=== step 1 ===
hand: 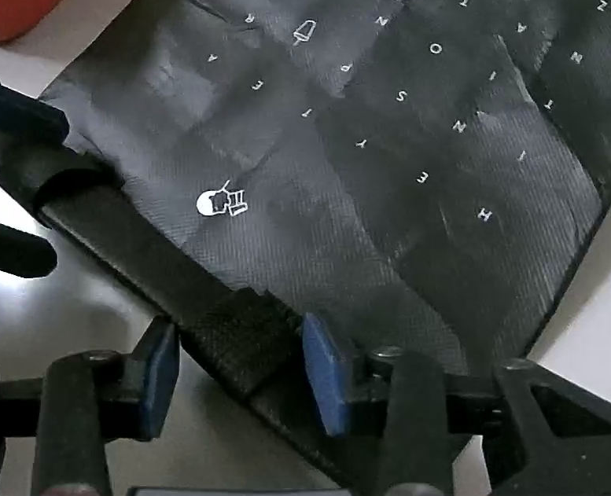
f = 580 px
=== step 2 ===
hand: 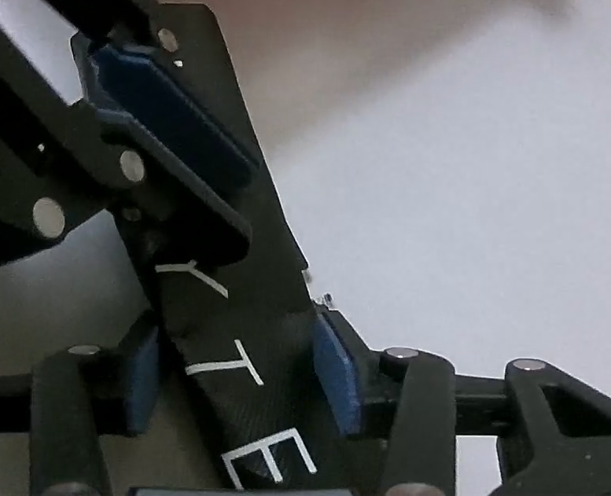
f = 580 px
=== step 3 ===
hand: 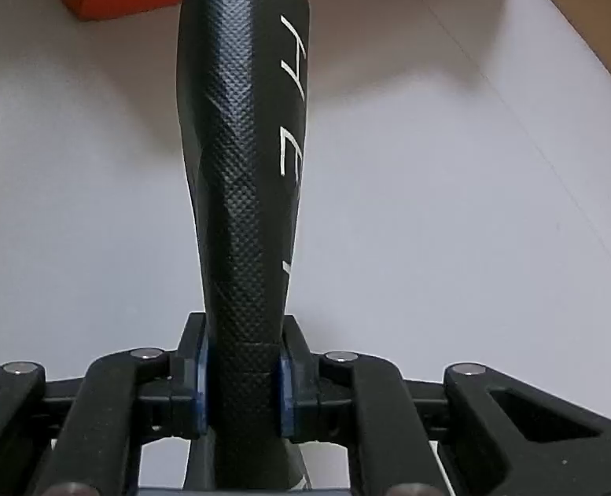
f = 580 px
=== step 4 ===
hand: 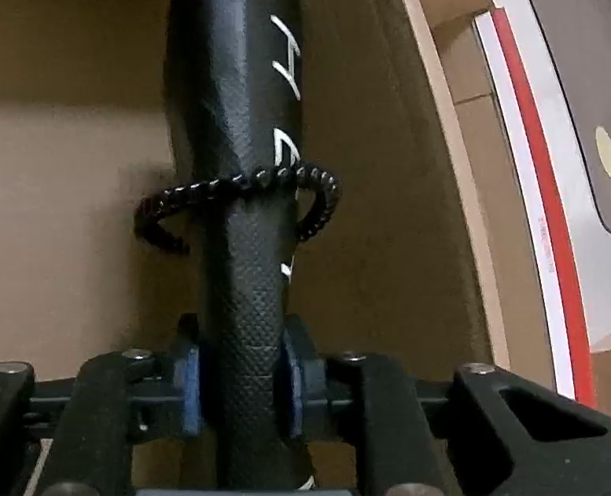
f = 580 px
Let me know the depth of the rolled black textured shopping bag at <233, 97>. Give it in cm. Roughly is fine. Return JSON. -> {"result_cm": 10}
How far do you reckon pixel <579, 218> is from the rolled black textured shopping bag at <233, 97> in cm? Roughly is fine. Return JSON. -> {"result_cm": 40}
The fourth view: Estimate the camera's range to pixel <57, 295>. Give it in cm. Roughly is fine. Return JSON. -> {"result_cm": 17}
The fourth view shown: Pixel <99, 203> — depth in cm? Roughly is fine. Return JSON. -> {"result_cm": 18}
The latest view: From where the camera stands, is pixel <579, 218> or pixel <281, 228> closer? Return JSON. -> {"result": "pixel <281, 228>"}
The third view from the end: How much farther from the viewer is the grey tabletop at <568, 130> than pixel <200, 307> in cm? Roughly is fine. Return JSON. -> {"result_cm": 11}
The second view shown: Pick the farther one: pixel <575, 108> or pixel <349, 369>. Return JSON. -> {"result": "pixel <575, 108>"}
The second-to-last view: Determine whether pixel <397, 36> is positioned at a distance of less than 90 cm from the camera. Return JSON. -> {"result": true}
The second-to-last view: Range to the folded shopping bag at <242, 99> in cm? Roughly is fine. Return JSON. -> {"result_cm": 10}
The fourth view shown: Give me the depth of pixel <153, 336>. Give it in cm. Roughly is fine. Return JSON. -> {"result_cm": 19}
